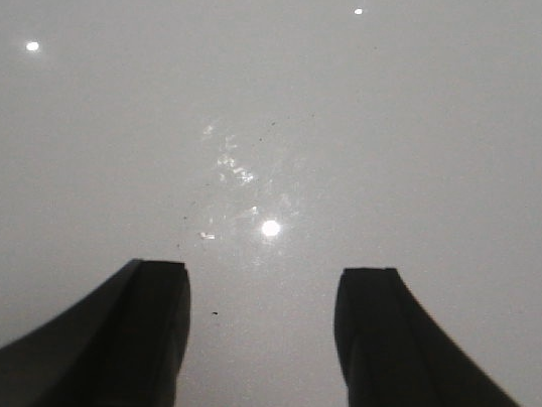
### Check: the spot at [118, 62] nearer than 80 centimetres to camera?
Yes.

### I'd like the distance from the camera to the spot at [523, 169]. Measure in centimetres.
32.9 centimetres.

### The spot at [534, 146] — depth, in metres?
0.339 metres.

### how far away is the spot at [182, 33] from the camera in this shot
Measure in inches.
17.4 inches.

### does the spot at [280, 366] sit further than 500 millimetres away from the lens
No.

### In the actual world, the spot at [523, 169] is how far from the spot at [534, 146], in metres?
0.023 metres.

